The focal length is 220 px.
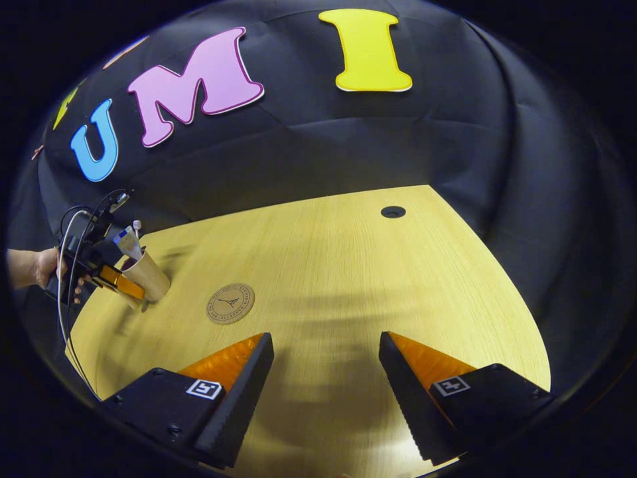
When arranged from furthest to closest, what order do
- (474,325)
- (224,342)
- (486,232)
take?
(486,232)
(224,342)
(474,325)

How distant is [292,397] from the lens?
0.176 m

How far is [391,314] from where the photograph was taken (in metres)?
0.250

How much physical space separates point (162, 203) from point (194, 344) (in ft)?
1.876

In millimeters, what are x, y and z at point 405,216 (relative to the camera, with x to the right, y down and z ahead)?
(188, -57, 432)

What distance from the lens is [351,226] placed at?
44.1 centimetres

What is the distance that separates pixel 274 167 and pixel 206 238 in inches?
11.37

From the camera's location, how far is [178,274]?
0.427 m

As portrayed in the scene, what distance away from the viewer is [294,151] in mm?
473

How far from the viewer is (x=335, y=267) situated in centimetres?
35.1

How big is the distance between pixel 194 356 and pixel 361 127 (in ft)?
1.950

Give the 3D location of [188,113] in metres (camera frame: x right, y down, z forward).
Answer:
(-0.311, -0.348, 0.355)

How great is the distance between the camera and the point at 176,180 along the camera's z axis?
511 mm

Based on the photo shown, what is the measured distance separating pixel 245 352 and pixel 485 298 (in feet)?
0.994

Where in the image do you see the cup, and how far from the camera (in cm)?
(150,275), 34.0 cm

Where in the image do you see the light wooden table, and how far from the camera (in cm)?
[355, 279], 31.9 cm

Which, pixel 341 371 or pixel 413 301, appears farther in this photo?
pixel 413 301

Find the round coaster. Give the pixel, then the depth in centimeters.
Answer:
[230,303], 32.4 centimeters

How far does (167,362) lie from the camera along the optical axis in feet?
0.723

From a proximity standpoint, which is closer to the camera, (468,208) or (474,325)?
(474,325)
